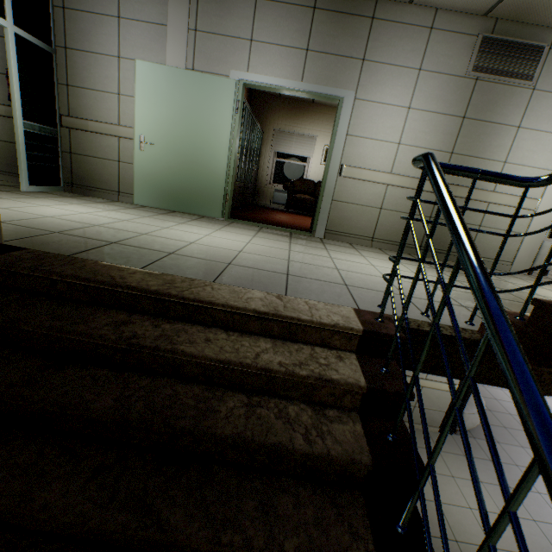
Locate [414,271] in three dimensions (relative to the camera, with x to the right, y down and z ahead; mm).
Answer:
(1687, -58, 3363)

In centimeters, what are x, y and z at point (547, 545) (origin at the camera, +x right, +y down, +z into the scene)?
(390, 388, 397)

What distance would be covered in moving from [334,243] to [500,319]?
11.8ft

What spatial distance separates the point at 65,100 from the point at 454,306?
6007 mm

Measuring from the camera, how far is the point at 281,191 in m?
9.26

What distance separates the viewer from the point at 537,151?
413 cm

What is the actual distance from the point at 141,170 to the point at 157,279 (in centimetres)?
342

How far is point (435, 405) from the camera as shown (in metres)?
5.55

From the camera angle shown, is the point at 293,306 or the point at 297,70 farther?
the point at 297,70

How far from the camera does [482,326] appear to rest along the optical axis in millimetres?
1806

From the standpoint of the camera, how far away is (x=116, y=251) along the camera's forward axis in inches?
84.4

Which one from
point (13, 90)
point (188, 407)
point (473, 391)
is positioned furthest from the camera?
point (13, 90)

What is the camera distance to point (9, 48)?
3.53 metres

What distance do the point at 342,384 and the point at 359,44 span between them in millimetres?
4641

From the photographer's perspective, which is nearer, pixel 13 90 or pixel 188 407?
pixel 188 407

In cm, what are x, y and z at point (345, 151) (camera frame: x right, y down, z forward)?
(108, -194, 430)

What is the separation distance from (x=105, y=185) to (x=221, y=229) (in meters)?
2.48

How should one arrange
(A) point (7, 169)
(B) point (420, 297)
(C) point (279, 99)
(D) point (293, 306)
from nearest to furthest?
(D) point (293, 306)
(B) point (420, 297)
(A) point (7, 169)
(C) point (279, 99)

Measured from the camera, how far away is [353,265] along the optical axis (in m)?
3.10

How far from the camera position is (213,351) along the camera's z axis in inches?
56.0

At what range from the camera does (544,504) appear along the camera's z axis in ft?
15.0

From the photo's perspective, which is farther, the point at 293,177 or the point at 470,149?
the point at 293,177

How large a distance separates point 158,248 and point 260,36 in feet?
11.9
